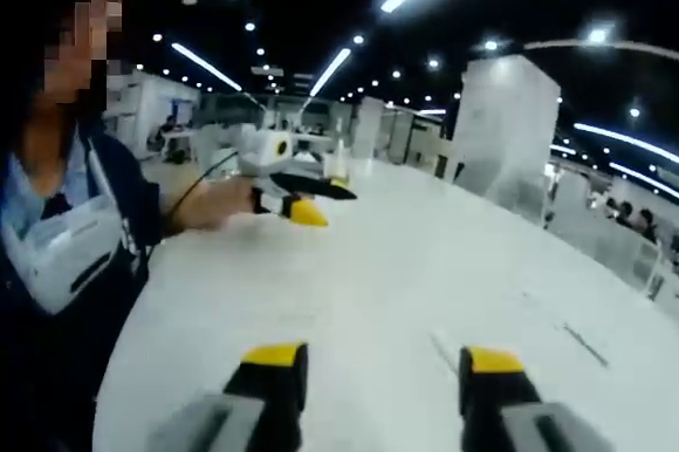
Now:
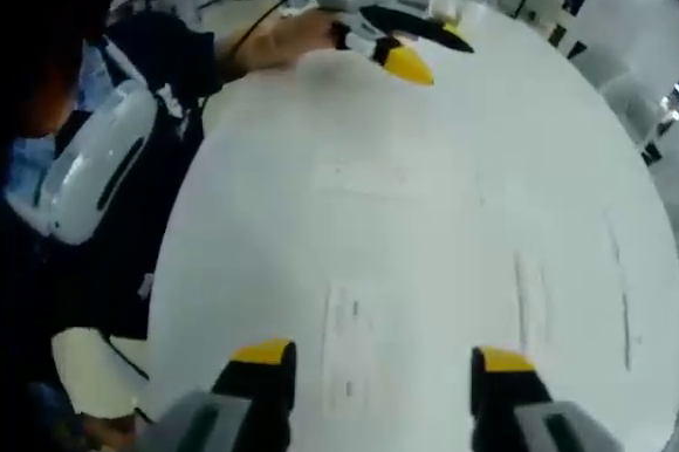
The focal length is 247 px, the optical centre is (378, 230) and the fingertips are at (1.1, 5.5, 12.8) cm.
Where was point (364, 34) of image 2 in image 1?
[274, 194]
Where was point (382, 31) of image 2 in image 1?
[287, 190]
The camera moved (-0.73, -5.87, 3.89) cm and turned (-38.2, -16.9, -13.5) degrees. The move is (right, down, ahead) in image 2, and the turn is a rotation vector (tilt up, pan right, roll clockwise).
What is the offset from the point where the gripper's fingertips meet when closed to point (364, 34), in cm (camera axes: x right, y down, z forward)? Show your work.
Same point in image 1: (274, 194)
Lens distortion: too large to triangulate
Estimated depth ≈ 17.7 cm
Right of the camera ≈ -1.3 cm
Down from the camera ≈ -18.4 cm
From the fingertips = (right, down, depth) - fingertips = (-1.3, -18.4, 17.7) - (1.1, 5.5, 12.8) = (-2.4, -23.9, 4.9) cm
Between the fingers? no
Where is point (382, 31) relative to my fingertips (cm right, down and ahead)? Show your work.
Same point in image 1: (287, 190)
Lens distortion: too large to triangulate
Estimated depth ≈ 18.5 cm
Right of the camera ≈ 0.3 cm
Down from the camera ≈ -19.7 cm
From the fingertips = (right, down, depth) - fingertips = (0.3, -19.7, 18.5) - (1.1, 5.5, 12.8) = (-0.8, -25.2, 5.7) cm
Between the fingers? no
